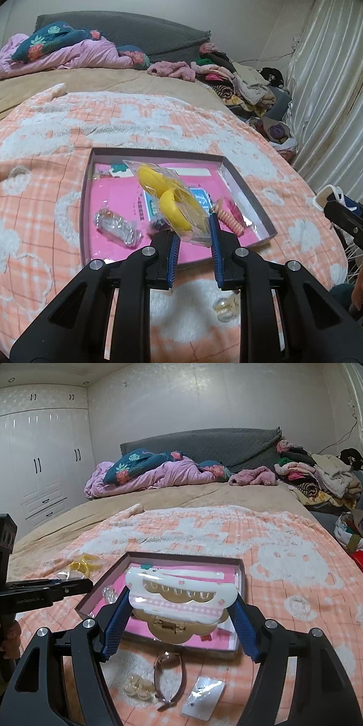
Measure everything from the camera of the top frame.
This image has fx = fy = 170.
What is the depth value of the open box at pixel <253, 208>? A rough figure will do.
About 32 centimeters
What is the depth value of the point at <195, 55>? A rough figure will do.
About 161 centimeters
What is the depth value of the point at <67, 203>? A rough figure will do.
About 23 centimeters
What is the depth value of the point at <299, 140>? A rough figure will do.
About 147 centimeters
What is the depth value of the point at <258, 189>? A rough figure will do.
About 41 centimeters
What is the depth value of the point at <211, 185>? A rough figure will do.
About 37 centimeters
